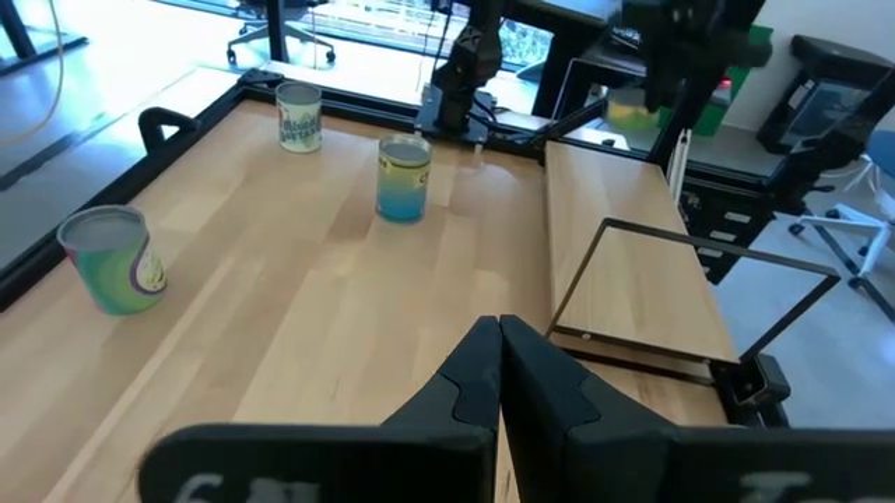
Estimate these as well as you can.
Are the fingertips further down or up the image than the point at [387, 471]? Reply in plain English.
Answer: In the image, the fingertips appear further up.
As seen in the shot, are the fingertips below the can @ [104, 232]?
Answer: Yes.
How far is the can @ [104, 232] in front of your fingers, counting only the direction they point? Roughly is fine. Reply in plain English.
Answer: Looks like 0.29 metres.
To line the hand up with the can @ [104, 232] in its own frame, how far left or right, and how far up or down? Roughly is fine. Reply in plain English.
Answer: You'd move 0.32 metres left and 0.06 metres down.
